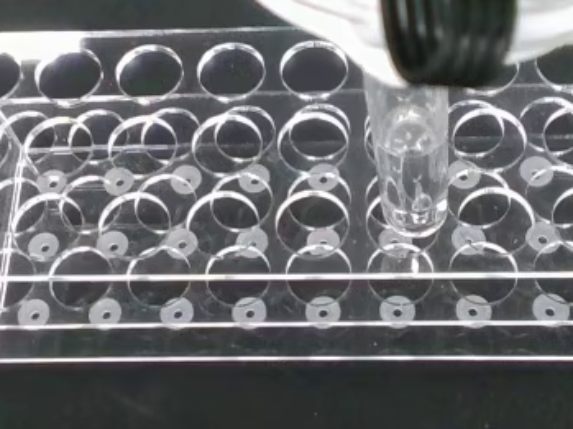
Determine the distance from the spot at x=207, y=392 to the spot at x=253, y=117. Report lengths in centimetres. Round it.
10 centimeters
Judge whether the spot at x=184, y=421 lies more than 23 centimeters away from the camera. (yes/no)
yes
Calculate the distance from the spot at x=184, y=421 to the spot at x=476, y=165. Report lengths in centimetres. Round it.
13 centimeters
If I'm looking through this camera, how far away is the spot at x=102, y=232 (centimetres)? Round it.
34 centimeters
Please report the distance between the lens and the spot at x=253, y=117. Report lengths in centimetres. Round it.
36 centimeters
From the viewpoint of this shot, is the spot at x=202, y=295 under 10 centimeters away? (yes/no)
no
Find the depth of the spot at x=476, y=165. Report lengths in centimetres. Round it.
34 centimeters
